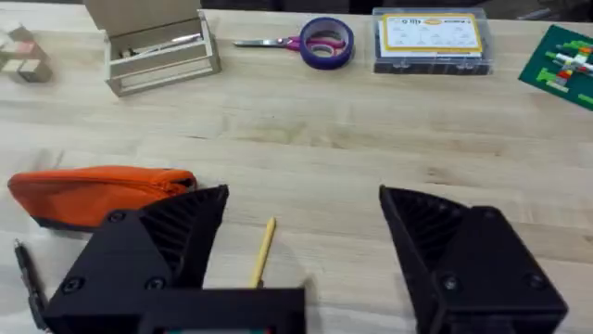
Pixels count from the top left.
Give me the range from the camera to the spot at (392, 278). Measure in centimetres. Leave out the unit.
42.0
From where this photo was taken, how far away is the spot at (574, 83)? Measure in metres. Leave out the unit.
0.544
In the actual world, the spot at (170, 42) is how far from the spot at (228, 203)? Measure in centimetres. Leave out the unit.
36.2
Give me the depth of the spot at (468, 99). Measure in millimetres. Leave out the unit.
549
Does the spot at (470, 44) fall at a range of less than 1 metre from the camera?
yes
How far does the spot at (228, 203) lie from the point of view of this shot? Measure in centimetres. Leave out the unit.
48.1
